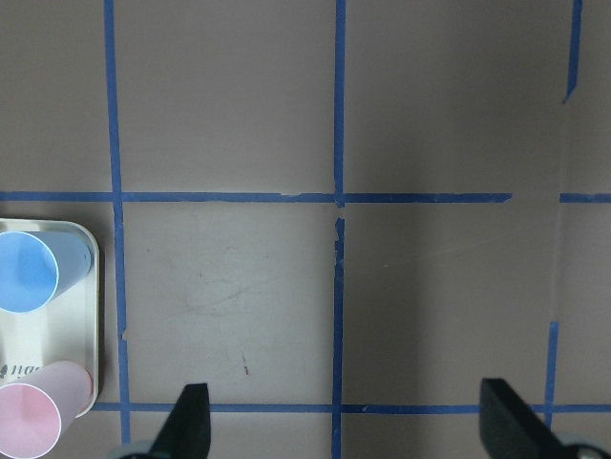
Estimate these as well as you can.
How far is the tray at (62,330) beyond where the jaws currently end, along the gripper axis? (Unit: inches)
12.8 inches
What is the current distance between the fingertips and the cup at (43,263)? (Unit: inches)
16.5 inches
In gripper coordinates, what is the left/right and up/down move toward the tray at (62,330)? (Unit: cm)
29.1 centimeters left, 9.1 centimeters down
